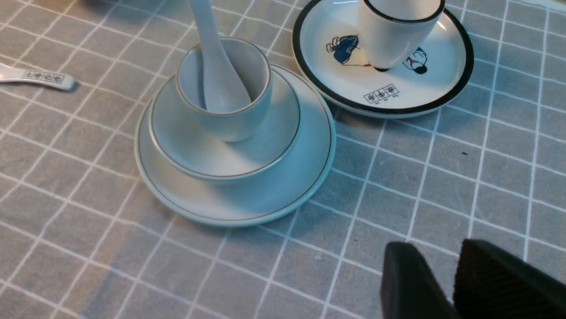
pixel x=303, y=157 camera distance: 36.4 cm
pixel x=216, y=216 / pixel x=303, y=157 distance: 9.4 cm
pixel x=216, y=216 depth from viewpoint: 33.2 cm
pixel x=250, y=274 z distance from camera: 32.7 cm
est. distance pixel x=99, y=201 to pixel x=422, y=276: 32.9 cm
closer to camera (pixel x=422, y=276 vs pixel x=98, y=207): pixel x=422, y=276
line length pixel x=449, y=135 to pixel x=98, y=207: 33.6 cm
